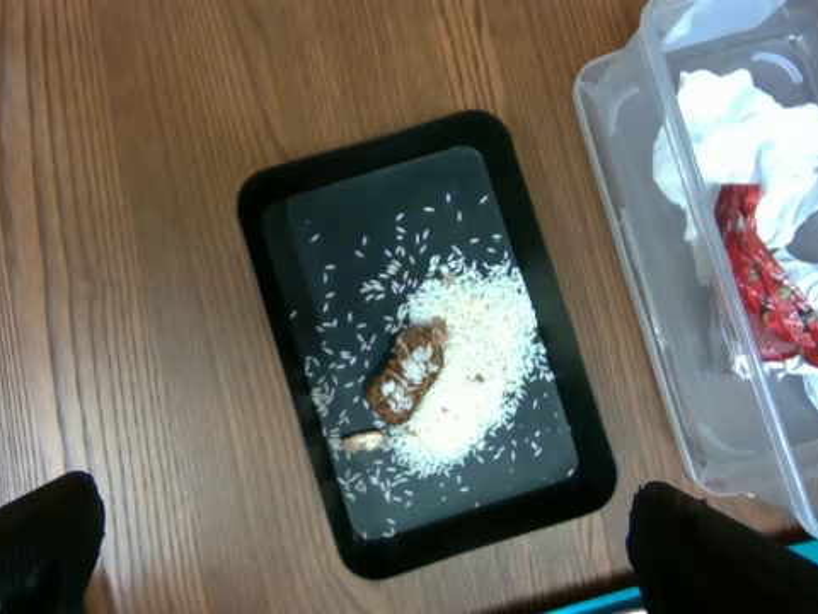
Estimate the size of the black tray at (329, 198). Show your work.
Physical size: about 28.7 cm
Edges: (365, 143), (486, 543)
Apparent size = sqrt((486 - 365)^2 + (543 - 143)^2) = 418 px
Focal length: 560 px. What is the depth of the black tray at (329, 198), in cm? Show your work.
Distance from the camera = focal length * physical size / apparent size = 560 * 28.7 / 418 = 38.4 cm
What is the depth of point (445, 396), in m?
0.381
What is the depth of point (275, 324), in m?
0.384
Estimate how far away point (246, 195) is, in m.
0.377
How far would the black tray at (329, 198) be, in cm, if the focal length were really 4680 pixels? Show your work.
Distance from the camera = focal length * physical size / apparent size = 4680 * 28.7 / 418 = 321.3 cm
